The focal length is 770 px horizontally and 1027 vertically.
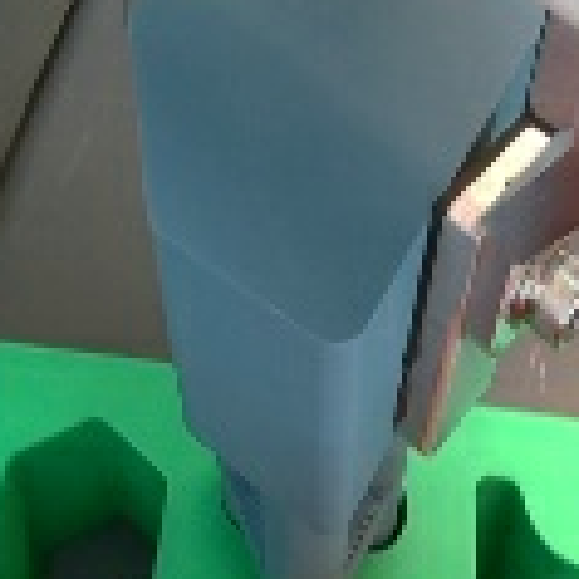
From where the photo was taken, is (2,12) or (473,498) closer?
(473,498)

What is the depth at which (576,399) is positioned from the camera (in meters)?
0.295

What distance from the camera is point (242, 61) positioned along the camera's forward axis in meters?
0.133

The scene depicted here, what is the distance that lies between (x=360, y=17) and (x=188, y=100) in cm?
3.3

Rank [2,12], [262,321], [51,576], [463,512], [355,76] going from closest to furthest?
[262,321], [355,76], [463,512], [51,576], [2,12]

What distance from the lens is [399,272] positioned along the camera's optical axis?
0.363 feet

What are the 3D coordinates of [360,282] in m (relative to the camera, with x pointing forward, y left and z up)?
(0.109, -0.010, 0.001)

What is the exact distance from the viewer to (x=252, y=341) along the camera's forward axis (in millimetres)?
114

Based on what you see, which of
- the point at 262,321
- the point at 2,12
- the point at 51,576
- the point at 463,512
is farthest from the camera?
the point at 2,12

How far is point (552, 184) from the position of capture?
10.8 centimetres

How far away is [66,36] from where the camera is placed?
0.382 m

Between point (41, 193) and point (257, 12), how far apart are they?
0.220m

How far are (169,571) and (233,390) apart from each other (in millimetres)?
93

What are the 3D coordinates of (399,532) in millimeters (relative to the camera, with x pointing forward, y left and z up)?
(216, -31, -52)

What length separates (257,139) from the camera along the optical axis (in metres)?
0.124

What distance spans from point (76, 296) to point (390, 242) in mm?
220

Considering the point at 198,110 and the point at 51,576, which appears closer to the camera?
the point at 198,110

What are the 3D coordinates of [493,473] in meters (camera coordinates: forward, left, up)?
(0.222, -0.059, -0.040)

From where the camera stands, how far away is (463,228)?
0.366 ft

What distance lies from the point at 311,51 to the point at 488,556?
0.155m

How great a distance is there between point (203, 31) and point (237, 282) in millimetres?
42

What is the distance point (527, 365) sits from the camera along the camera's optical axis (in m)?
0.302

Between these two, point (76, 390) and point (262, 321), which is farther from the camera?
point (76, 390)
